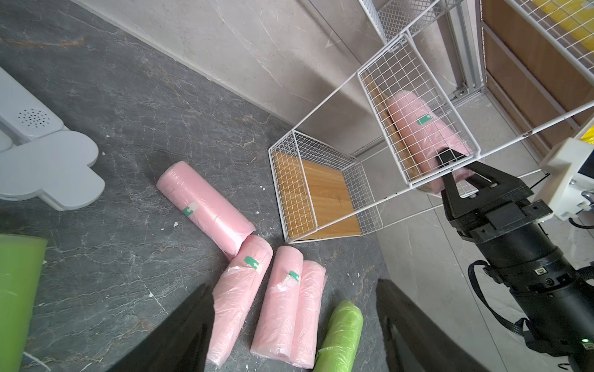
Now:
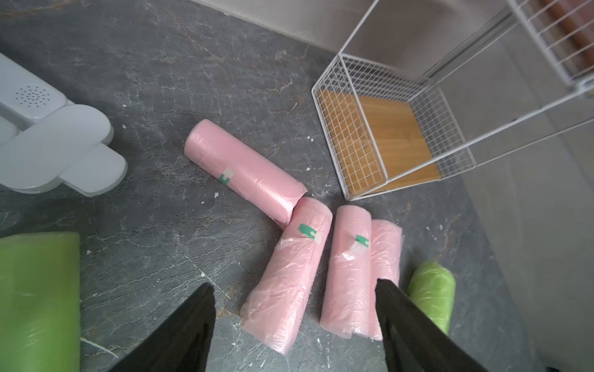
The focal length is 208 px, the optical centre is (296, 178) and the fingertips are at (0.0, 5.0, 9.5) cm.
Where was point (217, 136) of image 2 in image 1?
[189, 175]
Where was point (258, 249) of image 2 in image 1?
[205, 277]
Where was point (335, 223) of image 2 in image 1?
[274, 260]
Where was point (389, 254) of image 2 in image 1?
[314, 289]
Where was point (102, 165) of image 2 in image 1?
[83, 184]
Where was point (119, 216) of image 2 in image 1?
[82, 231]
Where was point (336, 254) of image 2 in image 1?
[271, 286]
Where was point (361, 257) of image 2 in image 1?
[292, 289]
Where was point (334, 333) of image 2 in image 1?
[262, 355]
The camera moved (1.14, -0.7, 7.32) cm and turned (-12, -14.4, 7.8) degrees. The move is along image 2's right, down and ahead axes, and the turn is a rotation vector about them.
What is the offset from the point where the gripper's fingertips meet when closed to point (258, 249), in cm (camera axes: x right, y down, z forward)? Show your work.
Same point in image 1: (205, 277)
Lens distortion: small, but non-square pixels can throw off triangulation
Depth by eye ≈ 23.8 cm
Right of the camera ≈ -4.3 cm
Down from the camera ≈ 7.7 cm
Offset = (right, down, depth) - fingertips = (-4.3, 7.7, 23.8) - (0.0, 5.0, 9.5) = (-4.3, 2.7, 14.3) cm
Between the fingers? no
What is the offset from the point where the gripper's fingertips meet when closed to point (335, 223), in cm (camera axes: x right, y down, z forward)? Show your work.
Same point in image 1: (274, 260)
Lens distortion: small, but non-square pixels can throw off triangulation
Depth by eye ≈ 28.2 cm
Right of the camera ≈ 5.3 cm
Down from the camera ≈ 5.8 cm
Offset = (right, down, depth) - fingertips = (5.3, 5.8, 28.2) - (0.0, 5.0, 9.5) = (5.3, 0.8, 18.7) cm
Between the fingers? no
